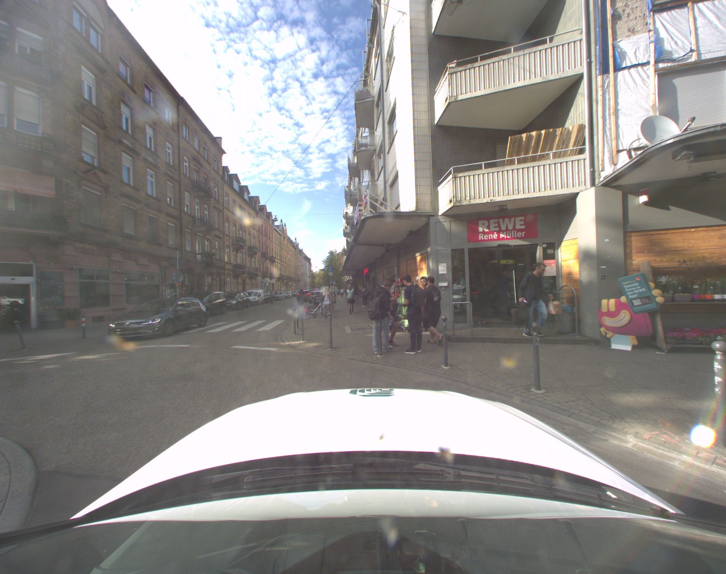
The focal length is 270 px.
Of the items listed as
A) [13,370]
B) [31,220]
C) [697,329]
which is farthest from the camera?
[31,220]

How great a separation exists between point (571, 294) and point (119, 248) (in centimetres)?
2302

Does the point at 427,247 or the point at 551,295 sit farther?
the point at 427,247

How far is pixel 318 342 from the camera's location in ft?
26.1

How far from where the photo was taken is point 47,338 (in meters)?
10.5

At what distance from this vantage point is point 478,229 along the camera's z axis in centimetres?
785

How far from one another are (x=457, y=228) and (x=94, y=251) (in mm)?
19293

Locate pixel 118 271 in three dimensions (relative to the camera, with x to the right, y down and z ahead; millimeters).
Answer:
(-15355, -839, 16735)

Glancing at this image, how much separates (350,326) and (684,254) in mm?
9136

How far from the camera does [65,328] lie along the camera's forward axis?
1309cm

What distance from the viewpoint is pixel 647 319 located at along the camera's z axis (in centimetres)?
570

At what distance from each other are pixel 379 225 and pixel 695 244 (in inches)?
288

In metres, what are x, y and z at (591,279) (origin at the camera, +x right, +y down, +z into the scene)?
(5.07, -0.14, 6.17)

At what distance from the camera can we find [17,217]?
11.9 metres

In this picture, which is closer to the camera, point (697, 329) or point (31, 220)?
point (697, 329)

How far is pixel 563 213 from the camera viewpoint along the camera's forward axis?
7.06 m

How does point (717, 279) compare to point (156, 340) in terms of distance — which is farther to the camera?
point (156, 340)

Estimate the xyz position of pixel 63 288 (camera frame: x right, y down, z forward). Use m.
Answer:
(-15.12, 0.16, 13.49)

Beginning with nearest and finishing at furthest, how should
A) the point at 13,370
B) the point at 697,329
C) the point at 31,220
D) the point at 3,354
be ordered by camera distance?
the point at 697,329 < the point at 13,370 < the point at 3,354 < the point at 31,220

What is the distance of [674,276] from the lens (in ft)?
18.6

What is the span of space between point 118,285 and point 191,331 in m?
10.4

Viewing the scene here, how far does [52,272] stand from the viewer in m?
13.2

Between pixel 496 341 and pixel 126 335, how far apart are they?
38.8 ft
